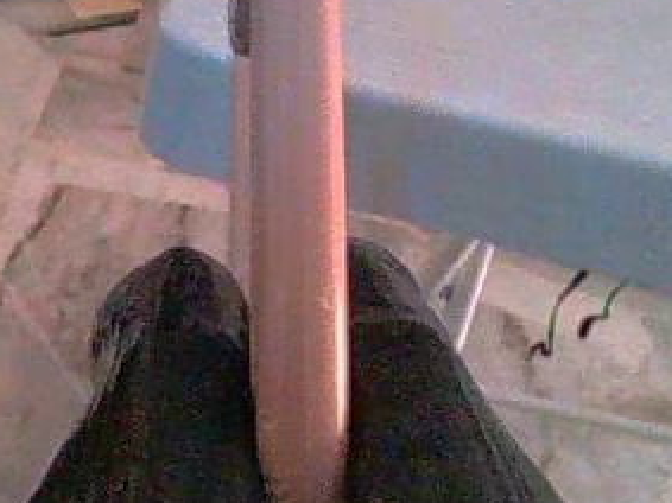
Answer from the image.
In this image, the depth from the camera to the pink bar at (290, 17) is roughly eight centimetres.
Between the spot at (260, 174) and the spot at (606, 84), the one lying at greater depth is the spot at (606, 84).
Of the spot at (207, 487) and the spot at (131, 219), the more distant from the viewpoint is the spot at (131, 219).
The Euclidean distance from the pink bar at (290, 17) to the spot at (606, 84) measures twenty-two centimetres.
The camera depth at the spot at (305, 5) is eight centimetres.
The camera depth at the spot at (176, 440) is six centimetres.
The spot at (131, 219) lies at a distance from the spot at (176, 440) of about one hundred thirty-three centimetres.
